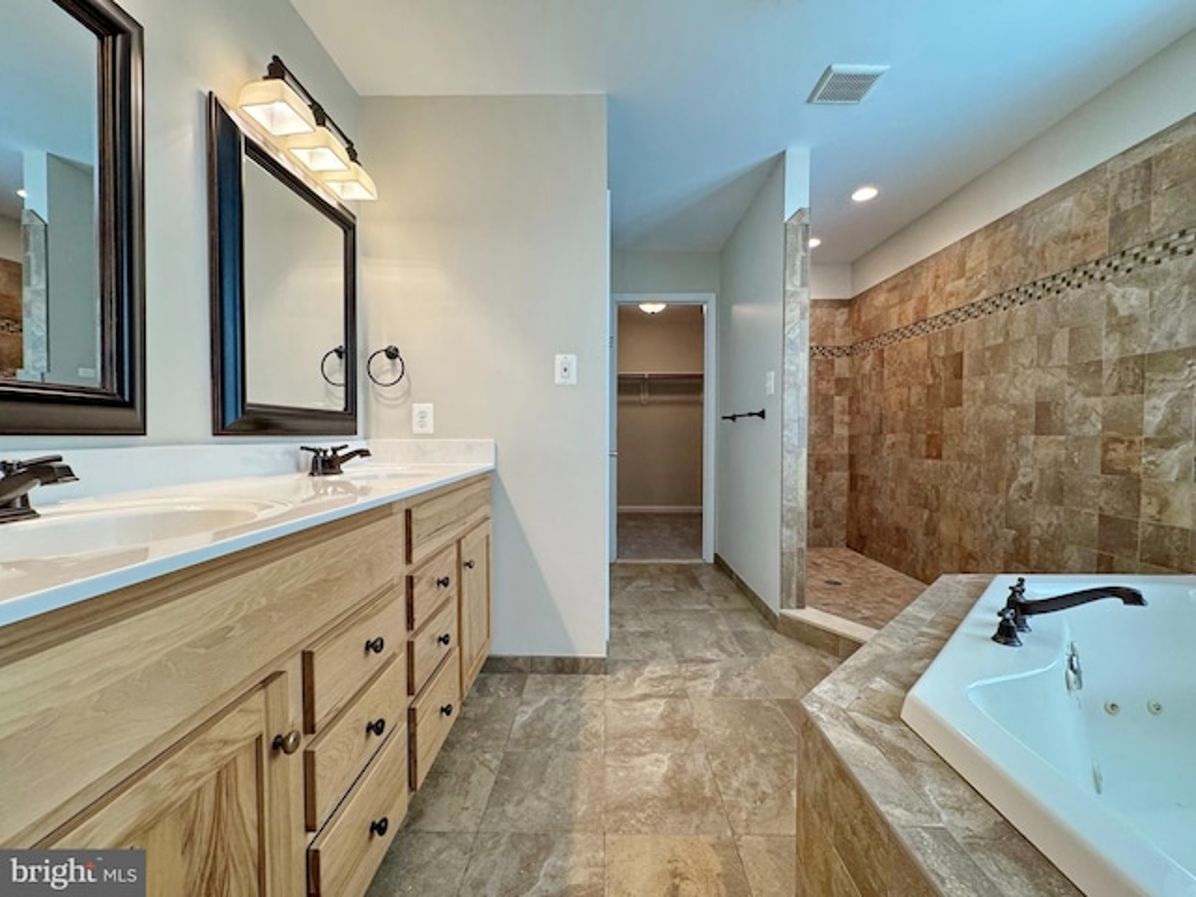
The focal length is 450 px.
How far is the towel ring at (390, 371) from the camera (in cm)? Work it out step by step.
Edge pixels: (388, 345), (388, 388)
True size ≈ 17.6 cm
Size in pixels = 388 - 345 = 43 px
Distance from the camera = focal length * true size / size in pixels = 450 * 17.6 / 43 = 184.2 cm
